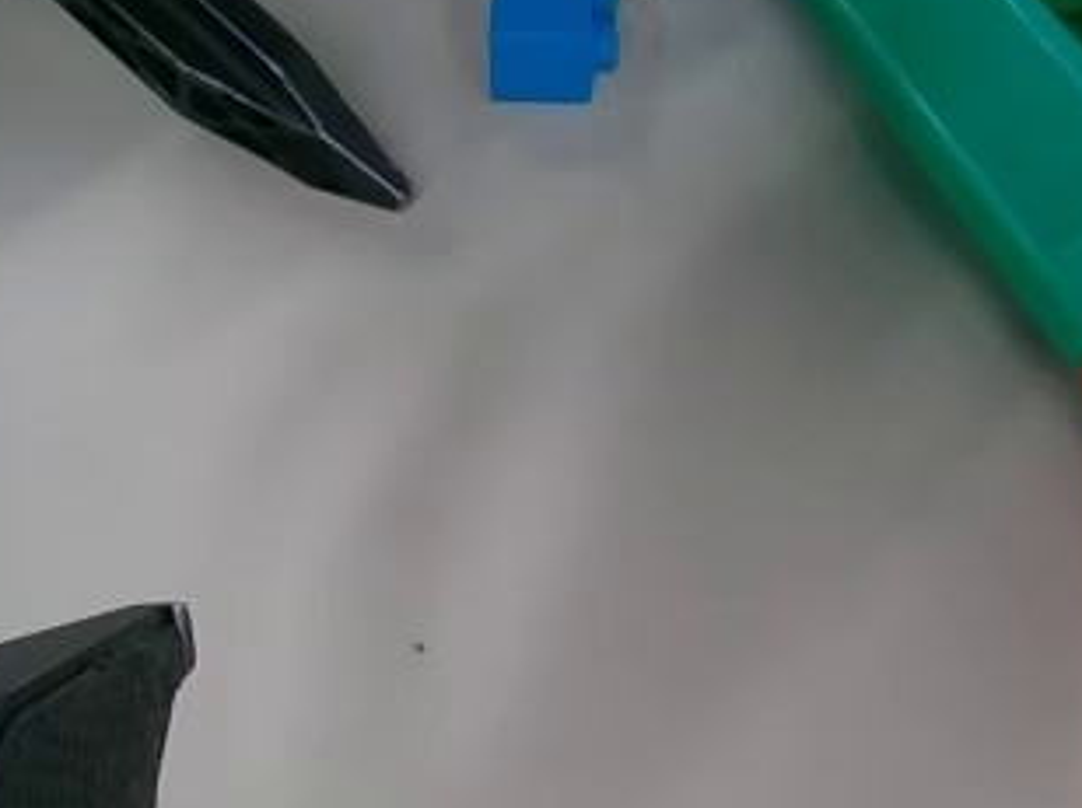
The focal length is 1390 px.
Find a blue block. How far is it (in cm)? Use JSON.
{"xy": [555, 12], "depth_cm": 25.4}
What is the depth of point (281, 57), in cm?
23.3
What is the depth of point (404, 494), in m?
0.226
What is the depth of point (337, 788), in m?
0.198
